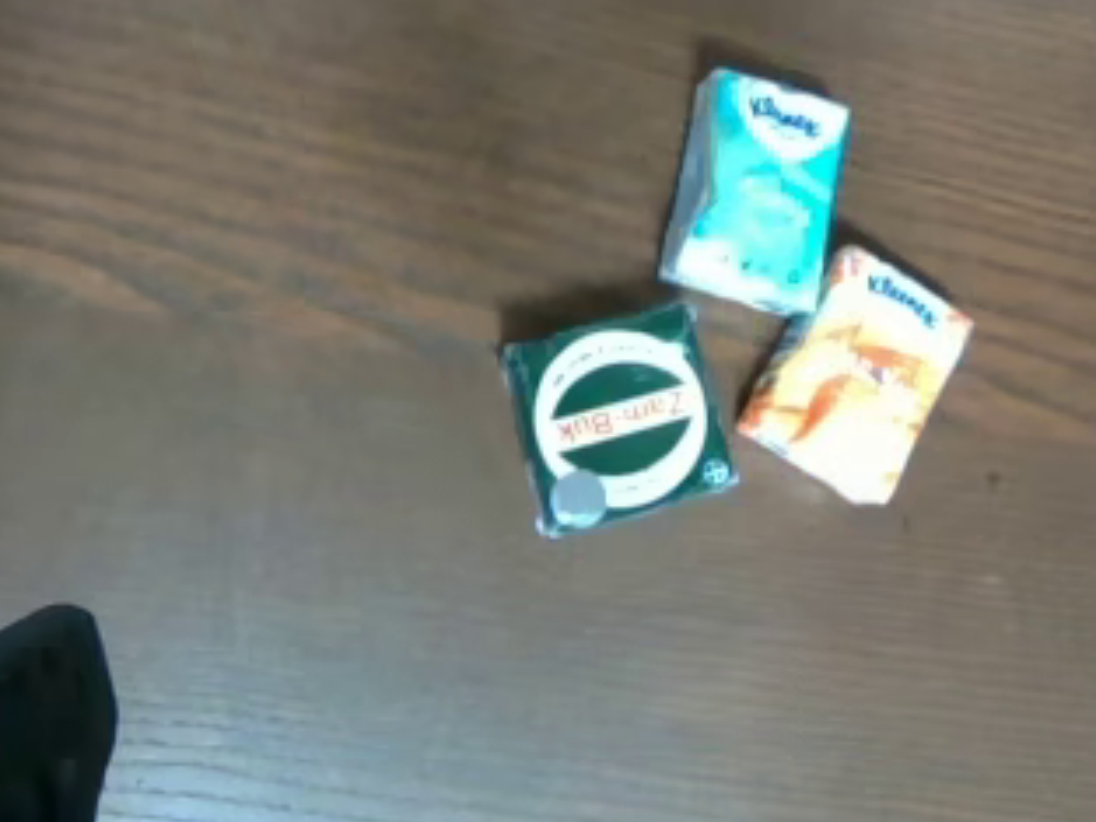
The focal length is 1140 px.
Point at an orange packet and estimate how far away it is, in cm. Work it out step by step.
Position in the image: (845, 393)
Edges: (808, 469), (914, 280)
Span in pixels = sqrt((914 - 808)^2 + (469 - 280)^2) = 217 px
True span: about 7.4 cm
Distance from the camera = focal length * true span / span in pixels = 1140 * 7.4 / 217 = 38.9 cm
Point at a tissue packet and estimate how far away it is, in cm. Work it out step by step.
Position in the image: (754, 204)
Edges: (734, 300), (781, 85)
Span in pixels = sqrt((781 - 734)^2 + (300 - 85)^2) = 220 px
True span: about 7.6 cm
Distance from the camera = focal length * true span / span in pixels = 1140 * 7.6 / 220 = 39.4 cm
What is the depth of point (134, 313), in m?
0.36
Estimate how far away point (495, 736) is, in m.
0.36
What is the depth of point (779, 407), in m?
0.38
